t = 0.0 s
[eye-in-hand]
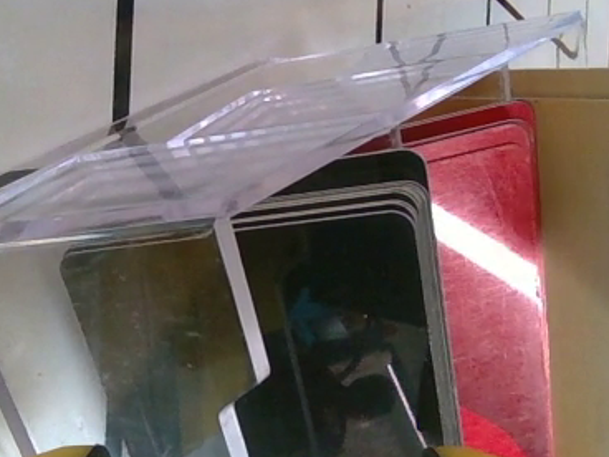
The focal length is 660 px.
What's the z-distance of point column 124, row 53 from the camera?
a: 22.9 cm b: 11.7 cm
b: 11.7 cm
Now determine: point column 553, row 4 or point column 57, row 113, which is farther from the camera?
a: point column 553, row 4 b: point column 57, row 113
a: point column 553, row 4
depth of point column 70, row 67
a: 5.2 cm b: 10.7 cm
b: 10.7 cm
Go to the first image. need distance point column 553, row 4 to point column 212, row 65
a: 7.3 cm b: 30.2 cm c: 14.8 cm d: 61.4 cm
b: 30.2 cm
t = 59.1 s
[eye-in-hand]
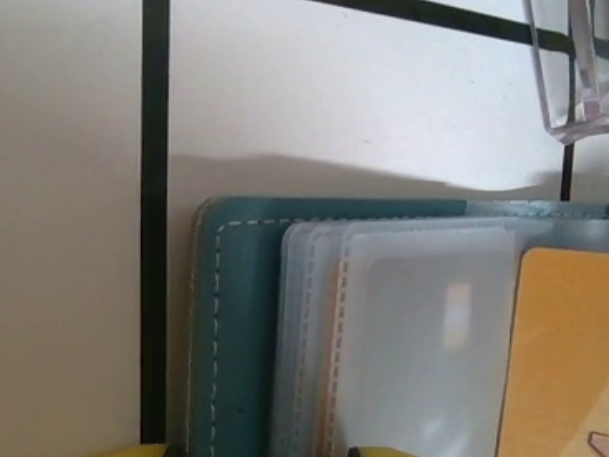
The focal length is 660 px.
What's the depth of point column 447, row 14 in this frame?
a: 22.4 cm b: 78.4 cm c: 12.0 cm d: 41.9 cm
c: 12.0 cm
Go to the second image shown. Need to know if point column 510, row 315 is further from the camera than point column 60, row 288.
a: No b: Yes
b: Yes
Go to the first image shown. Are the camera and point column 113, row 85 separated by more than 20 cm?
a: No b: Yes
a: No
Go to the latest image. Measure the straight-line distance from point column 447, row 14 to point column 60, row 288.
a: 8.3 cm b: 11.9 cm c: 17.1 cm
a: 8.3 cm
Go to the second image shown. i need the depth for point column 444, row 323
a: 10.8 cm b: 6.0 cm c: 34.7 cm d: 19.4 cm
a: 10.8 cm
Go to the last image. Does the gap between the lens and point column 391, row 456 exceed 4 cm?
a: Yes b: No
a: Yes
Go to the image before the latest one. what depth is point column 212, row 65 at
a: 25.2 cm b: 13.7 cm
b: 13.7 cm
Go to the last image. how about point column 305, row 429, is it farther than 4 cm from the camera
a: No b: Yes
b: Yes
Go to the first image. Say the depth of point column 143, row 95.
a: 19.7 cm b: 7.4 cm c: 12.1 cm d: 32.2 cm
c: 12.1 cm
